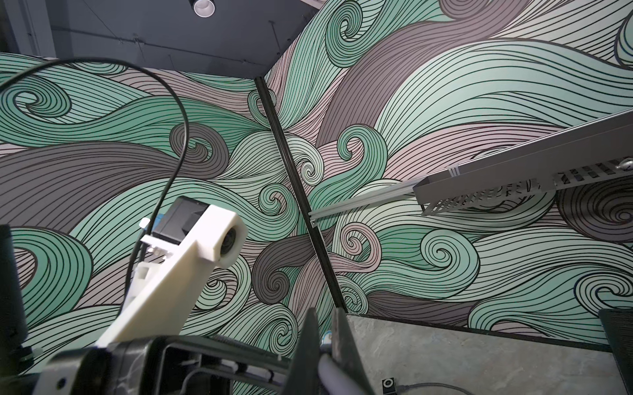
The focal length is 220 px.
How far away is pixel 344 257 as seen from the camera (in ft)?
2.721

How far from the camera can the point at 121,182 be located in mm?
530

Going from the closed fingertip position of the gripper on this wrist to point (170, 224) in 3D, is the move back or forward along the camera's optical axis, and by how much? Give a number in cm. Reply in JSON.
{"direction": "forward", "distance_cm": 4.6}

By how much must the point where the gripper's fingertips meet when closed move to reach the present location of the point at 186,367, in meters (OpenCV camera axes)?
(-0.059, 0.018, 0.000)

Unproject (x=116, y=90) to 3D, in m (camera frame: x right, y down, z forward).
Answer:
(-0.529, -0.252, 0.570)

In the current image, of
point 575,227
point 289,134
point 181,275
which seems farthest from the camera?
point 289,134

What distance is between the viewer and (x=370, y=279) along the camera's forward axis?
77.5cm

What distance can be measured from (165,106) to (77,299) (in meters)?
0.479

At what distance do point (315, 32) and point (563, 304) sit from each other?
91.2cm

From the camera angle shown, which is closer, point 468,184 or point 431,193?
point 468,184

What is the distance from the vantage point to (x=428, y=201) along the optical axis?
44.8cm

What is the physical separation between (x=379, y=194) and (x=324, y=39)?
1.562ft

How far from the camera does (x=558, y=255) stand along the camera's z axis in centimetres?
46.5

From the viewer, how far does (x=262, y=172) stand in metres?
0.814

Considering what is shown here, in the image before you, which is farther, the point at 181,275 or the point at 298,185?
the point at 298,185

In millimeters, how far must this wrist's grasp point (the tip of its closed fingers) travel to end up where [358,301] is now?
812

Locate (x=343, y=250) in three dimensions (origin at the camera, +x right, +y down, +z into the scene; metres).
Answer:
(0.079, 0.191, 0.828)

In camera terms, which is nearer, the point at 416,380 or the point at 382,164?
the point at 416,380

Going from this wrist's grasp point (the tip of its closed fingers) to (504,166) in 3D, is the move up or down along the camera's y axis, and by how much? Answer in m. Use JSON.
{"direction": "up", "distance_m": 0.095}

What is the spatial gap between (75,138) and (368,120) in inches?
27.95

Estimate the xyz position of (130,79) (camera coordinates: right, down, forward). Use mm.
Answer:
(-517, -291, 597)

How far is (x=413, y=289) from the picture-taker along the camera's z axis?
26.85 inches

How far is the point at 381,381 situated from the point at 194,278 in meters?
0.585

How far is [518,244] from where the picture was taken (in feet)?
1.651

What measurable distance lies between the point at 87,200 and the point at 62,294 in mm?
178

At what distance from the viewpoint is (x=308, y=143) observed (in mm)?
820

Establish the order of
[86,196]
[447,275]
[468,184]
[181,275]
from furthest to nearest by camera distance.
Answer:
[447,275]
[86,196]
[468,184]
[181,275]
